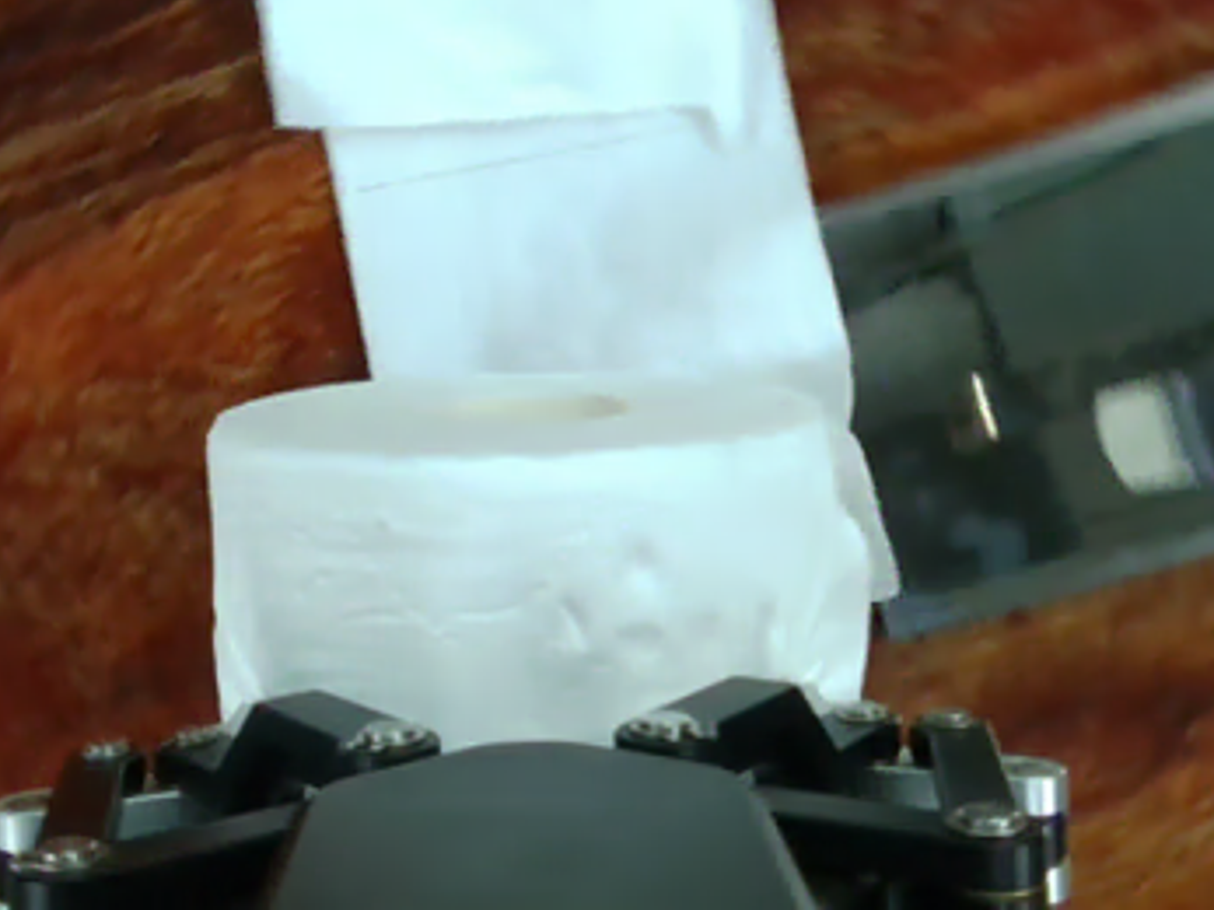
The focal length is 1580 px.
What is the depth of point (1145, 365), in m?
0.367
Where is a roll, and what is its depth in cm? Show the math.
Location: (530, 547)
Edges: (213, 567), (864, 555)
Apparent size = sqrt((864 - 213)**2 + (567 - 555)**2) = 651 px
Actual size ~ 9.7 cm
Distance from the camera = focal length * actual size / apparent size = 1580 * 9.7 / 651 = 23.5 cm
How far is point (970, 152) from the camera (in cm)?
36.7
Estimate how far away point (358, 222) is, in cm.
36.3
